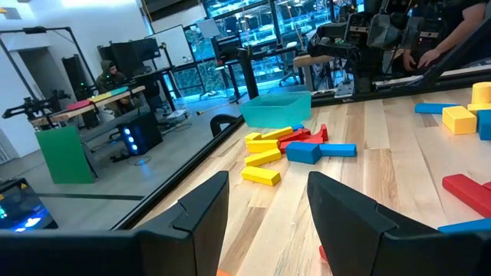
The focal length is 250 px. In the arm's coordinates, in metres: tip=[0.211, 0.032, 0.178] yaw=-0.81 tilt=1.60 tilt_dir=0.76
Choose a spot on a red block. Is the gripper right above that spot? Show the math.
Red block: pixel (462, 187)
Where the gripper would land: below the picture
Gap right in the picture ≈ 0.221 m
Gap up in the picture ≈ 0.167 m
Picture right, in the arm's axes = (cos(yaw), sin(yaw)) = (cos(-0.81), sin(-0.81)) = (0.689, -0.724)
Picture up, in the arm's axes = (-sin(yaw), cos(yaw)) = (0.724, 0.689)
Move = gap right * picture right + gap up * picture up = 0.221 * (0.689, -0.724) + 0.167 * (0.724, 0.689) = (0.273, -0.045) m
New position = tip + move = (0.211, 0.032) + (0.273, -0.045) = (0.484, -0.013) m
Distance to move = sqrt(0.273^2 + (-0.045)^2) = 0.277 m
Lined up (within 0.02 m)? 0.277 >= 0.02, so no
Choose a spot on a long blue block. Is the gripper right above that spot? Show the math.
Long blue block: pixel (331, 149)
Where the gripper would land: below the picture
Gap right in the picture ≈ 0.117 m
Gap up in the picture ≈ 0.340 m
Picture right, in the arm's axes = (cos(yaw), sin(yaw)) = (cos(-0.81), sin(-0.81)) = (0.689, -0.724)
Picture up, in the arm's axes = (-sin(yaw), cos(yaw)) = (0.724, 0.689)
Move = gap right * picture right + gap up * picture up = 0.117 * (0.689, -0.724) + 0.340 * (0.724, 0.689) = (0.327, 0.150) m
New position = tip + move = (0.211, 0.032) + (0.327, 0.150) = (0.538, 0.182) m
Distance to move = sqrt(0.327^2 + 0.150^2) = 0.360 m
Lined up (within 0.02 m)? 0.360 >= 0.02, so no
